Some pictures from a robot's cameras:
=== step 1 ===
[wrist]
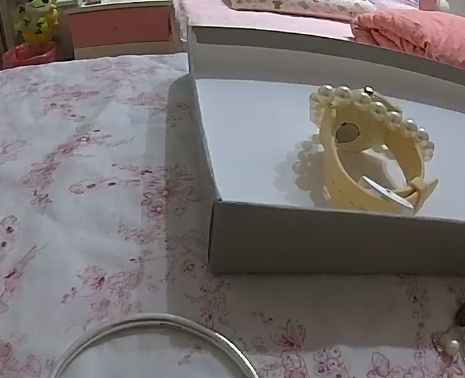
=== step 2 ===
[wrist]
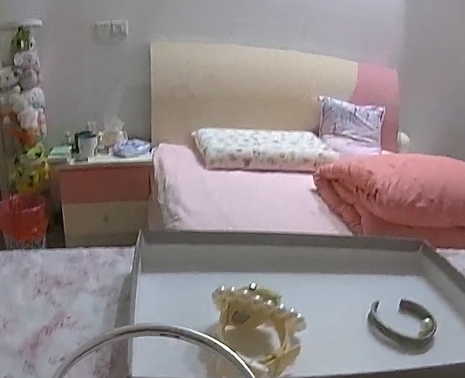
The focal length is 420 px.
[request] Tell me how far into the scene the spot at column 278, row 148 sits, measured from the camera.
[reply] 198.2 cm.
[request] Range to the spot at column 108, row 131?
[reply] 207.1 cm.
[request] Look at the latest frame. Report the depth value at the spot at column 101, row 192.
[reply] 193.1 cm.
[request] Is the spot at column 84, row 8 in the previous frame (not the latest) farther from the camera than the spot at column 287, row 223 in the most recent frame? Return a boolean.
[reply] True
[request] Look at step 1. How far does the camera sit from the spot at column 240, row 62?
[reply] 30.4 cm.
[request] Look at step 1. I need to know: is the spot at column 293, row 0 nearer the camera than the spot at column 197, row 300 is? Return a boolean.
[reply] False
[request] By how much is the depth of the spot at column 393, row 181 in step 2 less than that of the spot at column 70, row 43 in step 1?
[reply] 51.8 cm.
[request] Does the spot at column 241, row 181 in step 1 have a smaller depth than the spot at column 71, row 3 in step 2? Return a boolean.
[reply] True
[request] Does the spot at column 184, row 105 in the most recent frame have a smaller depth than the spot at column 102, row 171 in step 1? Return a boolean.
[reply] False
